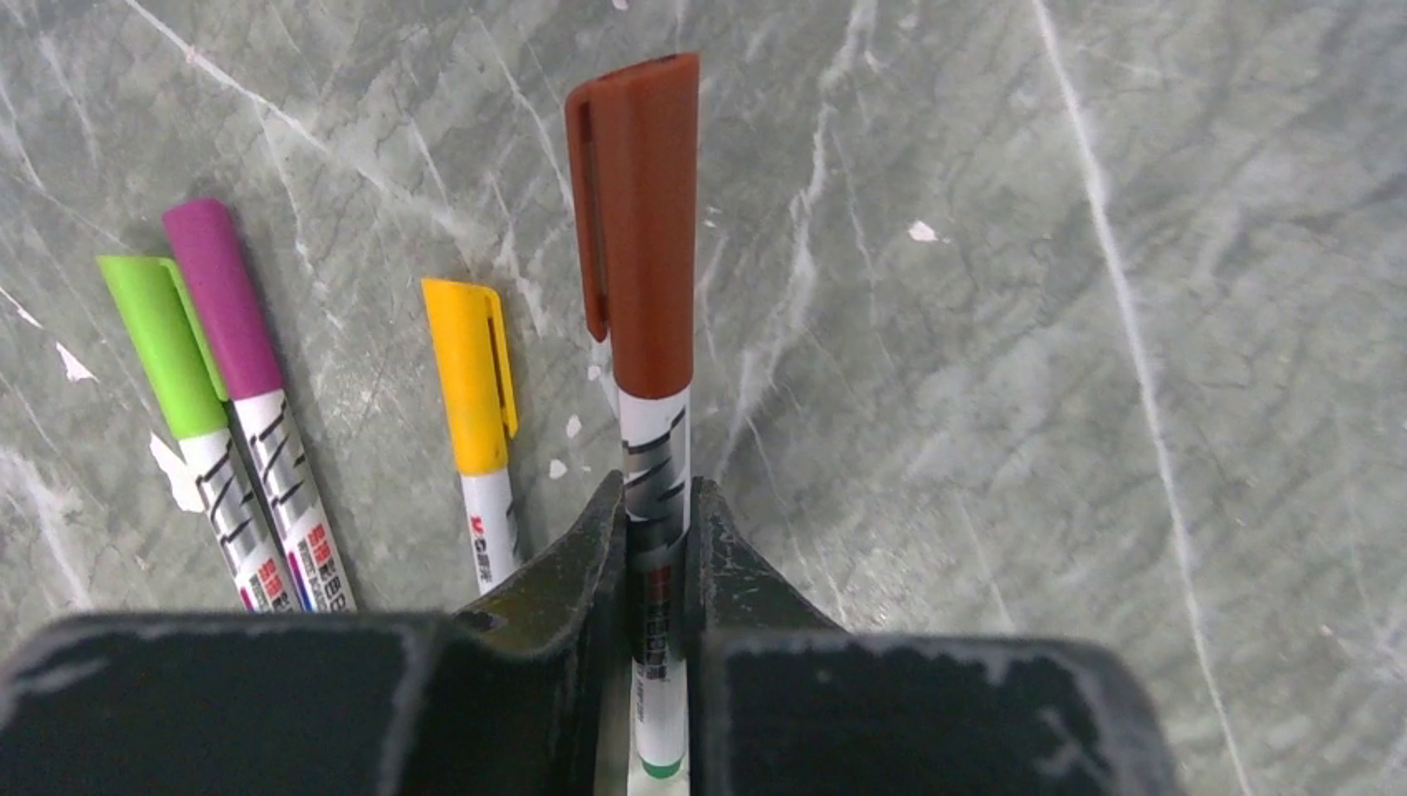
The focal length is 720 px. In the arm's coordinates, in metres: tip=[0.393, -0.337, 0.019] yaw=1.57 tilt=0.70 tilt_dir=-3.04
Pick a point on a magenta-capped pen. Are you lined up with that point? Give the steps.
Magenta-capped pen: at (198, 223)
Going straight down, the gripper lands at: (678, 471)
Gap right in the picture ≈ -0.099 m
Gap up in the picture ≈ 0.053 m
Picture right, in the arm's axes = (cos(yaw), sin(yaw)) = (cos(1.57), sin(1.57)) = (0.001, 1.000)
Picture up, in the arm's axes = (-sin(yaw), cos(yaw)) = (-1.000, 0.001)
Move = gap right · picture right + gap up · picture up = -0.099 · (0.001, 1.000) + 0.053 · (-1.000, 0.001) = (-0.053, -0.099) m
Target = tip + move = (0.393, -0.337) + (-0.053, -0.099) = (0.340, -0.436) m
Distance to move = √((-0.053)² + (-0.099)²) = 0.112 m
Lined up (within 0.02 m)? 0.112 ≥ 0.02, so no
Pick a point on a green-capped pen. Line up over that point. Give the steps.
Green-capped pen: at (143, 282)
Going straight down, the gripper lands at: (678, 471)
Gap right in the picture ≈ -0.113 m
Gap up in the picture ≈ 0.041 m
Picture right, in the arm's axes = (cos(yaw), sin(yaw)) = (cos(1.57), sin(1.57)) = (0.001, 1.000)
Picture up, in the arm's axes = (-sin(yaw), cos(yaw)) = (-1.000, 0.001)
Move = gap right · picture right + gap up · picture up = -0.113 · (0.001, 1.000) + 0.041 · (-1.000, 0.001) = (-0.041, -0.113) m
Target = tip + move = (0.393, -0.337) + (-0.041, -0.113) = (0.352, -0.450) m
Distance to move = √((-0.041)² + (-0.113)²) = 0.120 m
Lined up before the move (within 0.02 m)? 0.120 ≥ 0.02, so no
